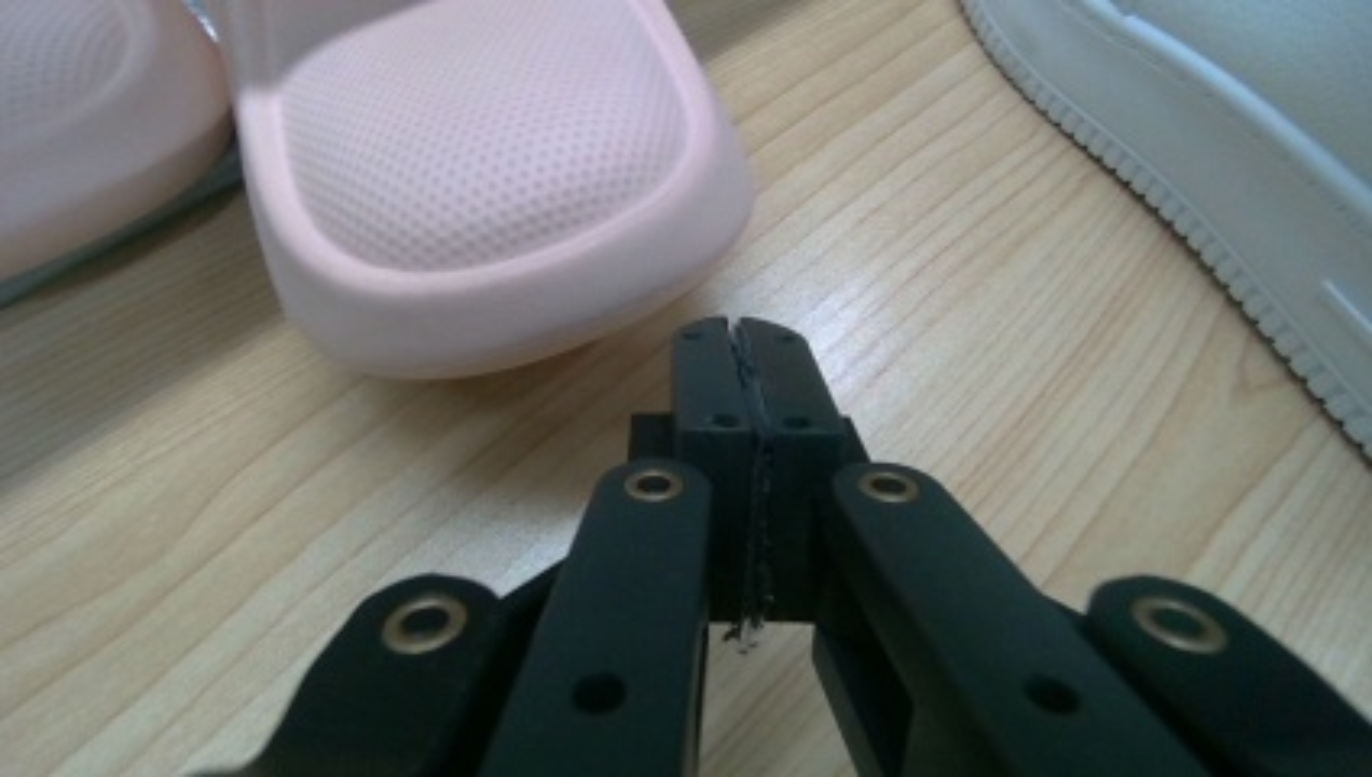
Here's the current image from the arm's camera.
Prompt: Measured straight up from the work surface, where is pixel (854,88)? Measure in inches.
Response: About 0 inches.

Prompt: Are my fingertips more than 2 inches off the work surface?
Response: No.

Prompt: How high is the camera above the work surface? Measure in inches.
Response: About 5 inches.

